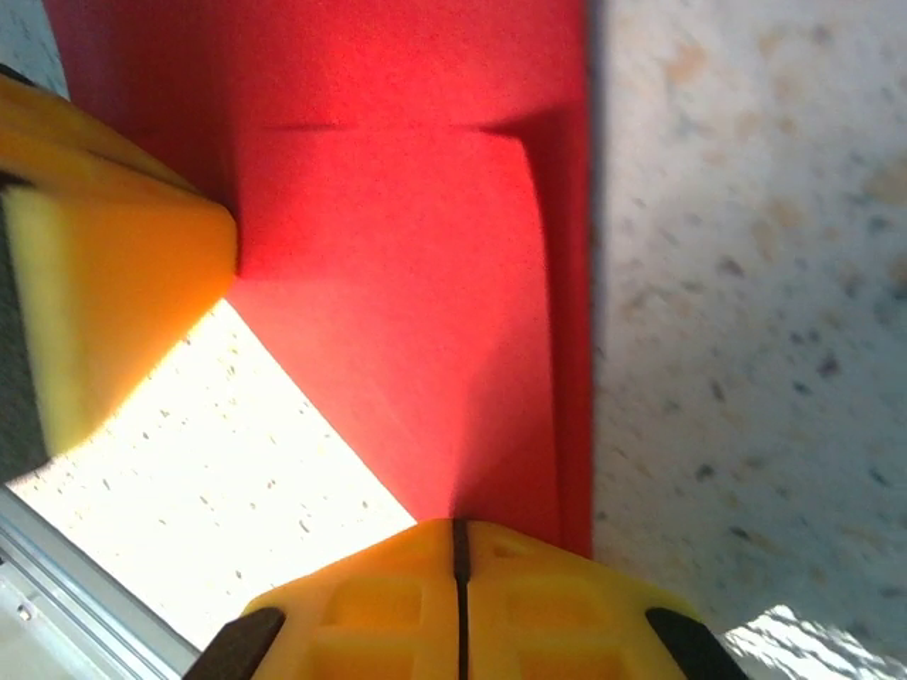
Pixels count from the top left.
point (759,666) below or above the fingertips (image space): below
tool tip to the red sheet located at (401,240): 5.3 centimeters
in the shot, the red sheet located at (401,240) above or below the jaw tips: above
